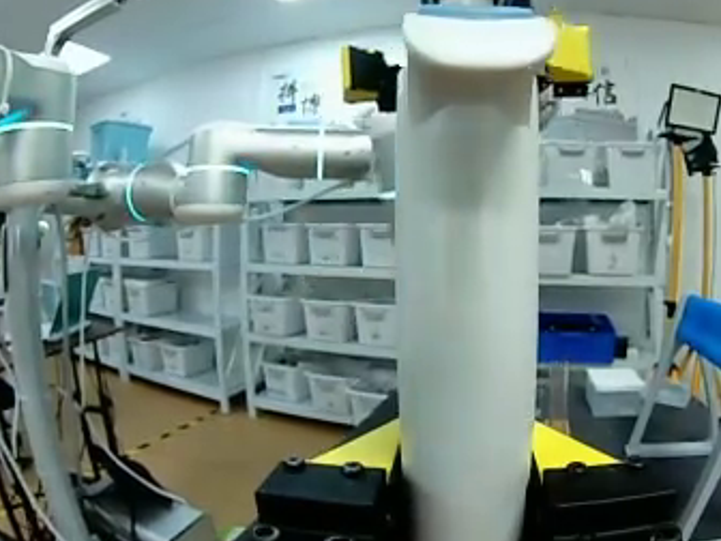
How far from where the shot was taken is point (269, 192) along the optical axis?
2.664 m

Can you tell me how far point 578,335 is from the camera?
74.46 inches

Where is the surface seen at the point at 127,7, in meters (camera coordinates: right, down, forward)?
(-1.743, -1.736, 2.462)

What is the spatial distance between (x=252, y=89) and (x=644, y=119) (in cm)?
284.7

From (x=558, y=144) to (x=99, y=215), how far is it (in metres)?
1.950

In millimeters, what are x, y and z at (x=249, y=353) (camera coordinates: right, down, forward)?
(-734, 528, 2868)

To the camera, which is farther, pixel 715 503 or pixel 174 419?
pixel 174 419

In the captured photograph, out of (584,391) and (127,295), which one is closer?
(584,391)

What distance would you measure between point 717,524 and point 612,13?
2952 mm

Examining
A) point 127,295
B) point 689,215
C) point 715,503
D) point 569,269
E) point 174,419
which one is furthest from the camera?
point 127,295

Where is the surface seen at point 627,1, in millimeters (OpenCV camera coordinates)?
(1520, -1666, 2035)

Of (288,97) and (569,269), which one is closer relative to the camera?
(569,269)

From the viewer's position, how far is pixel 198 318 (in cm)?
322.2

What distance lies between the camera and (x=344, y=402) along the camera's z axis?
2.464 metres

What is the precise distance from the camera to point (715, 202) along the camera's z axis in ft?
6.748

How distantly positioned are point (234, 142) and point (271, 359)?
96.08 inches

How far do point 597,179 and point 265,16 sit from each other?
2.451m

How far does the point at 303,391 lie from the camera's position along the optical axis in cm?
270.6

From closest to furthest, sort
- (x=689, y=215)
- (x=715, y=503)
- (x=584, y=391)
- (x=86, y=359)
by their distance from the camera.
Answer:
(x=715, y=503) → (x=584, y=391) → (x=689, y=215) → (x=86, y=359)

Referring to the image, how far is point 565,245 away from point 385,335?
40.74 inches

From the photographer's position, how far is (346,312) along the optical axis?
8.150ft

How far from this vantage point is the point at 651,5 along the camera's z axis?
199.2cm

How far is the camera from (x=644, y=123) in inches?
87.38
